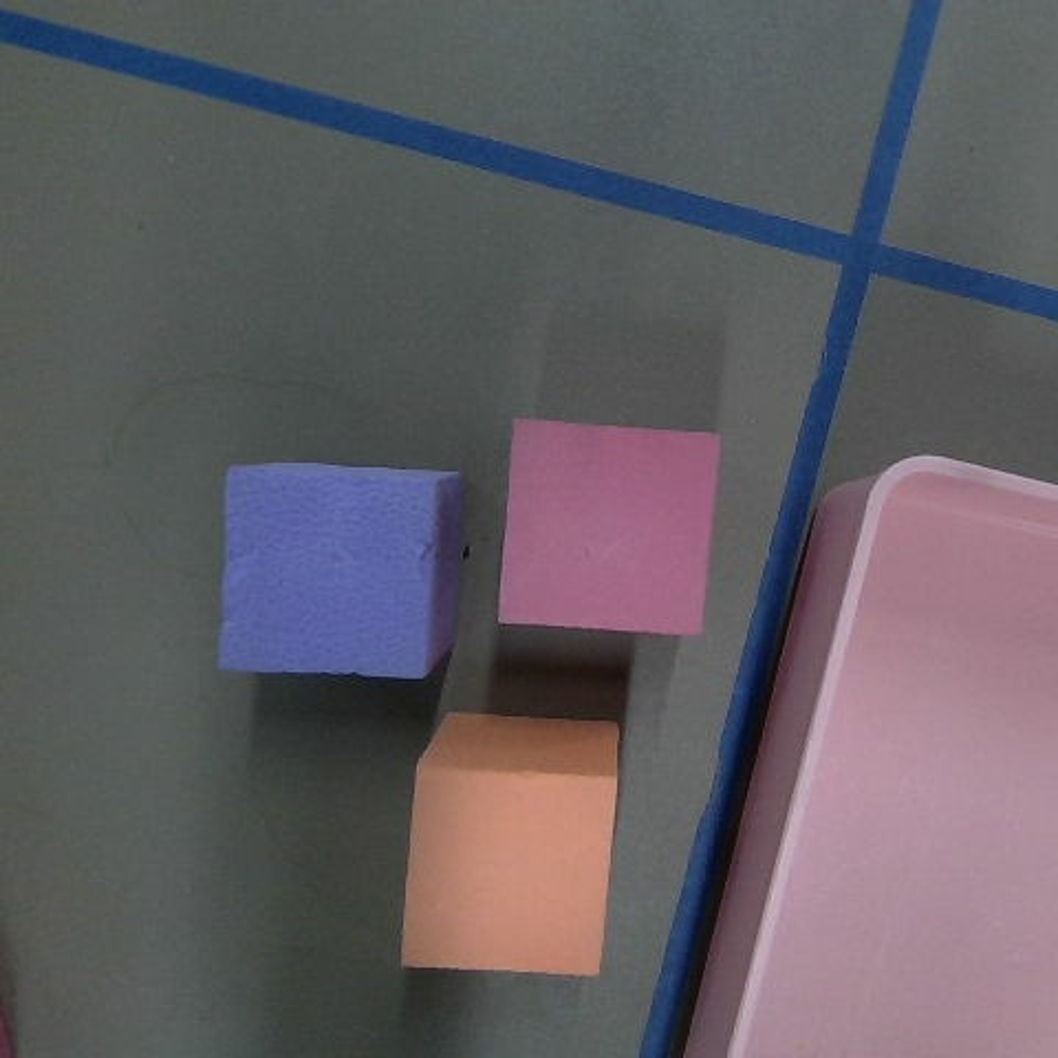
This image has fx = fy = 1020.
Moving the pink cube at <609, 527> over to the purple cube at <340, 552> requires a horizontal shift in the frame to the left.
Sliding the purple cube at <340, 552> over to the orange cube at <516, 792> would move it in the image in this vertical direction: down.
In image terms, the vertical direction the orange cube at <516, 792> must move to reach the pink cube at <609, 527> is up.
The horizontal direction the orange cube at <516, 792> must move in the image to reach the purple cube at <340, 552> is left.
